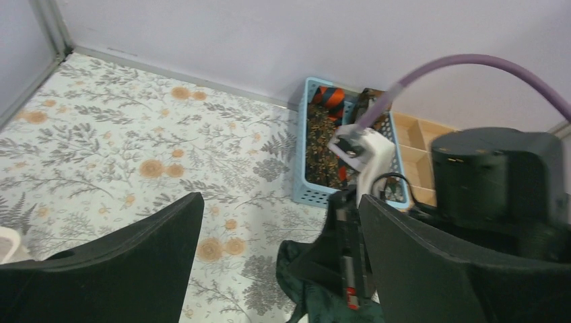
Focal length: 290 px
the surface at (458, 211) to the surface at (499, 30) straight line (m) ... 0.545
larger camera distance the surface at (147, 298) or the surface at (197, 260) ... surface at (197, 260)
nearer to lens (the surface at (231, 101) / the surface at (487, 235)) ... surface at (487, 235)
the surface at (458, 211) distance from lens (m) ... 0.189
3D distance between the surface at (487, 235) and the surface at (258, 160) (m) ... 0.447
